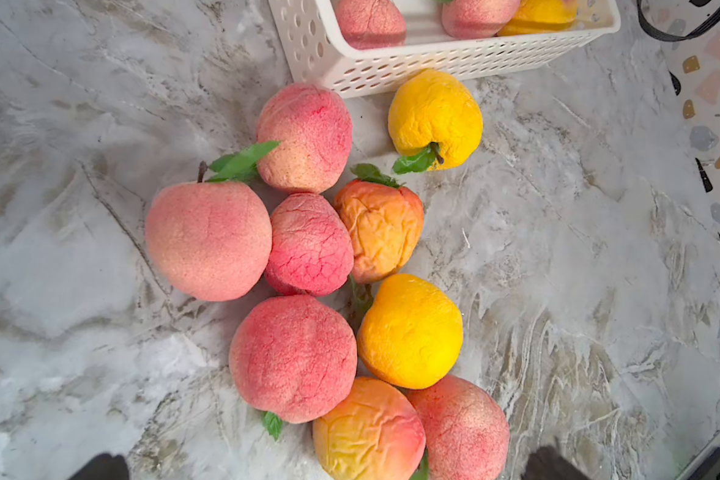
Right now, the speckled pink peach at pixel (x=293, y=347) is 12.8 cm from the gripper tips.
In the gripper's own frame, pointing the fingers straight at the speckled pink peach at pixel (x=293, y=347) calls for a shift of 1.8 cm to the left and 6.1 cm down.
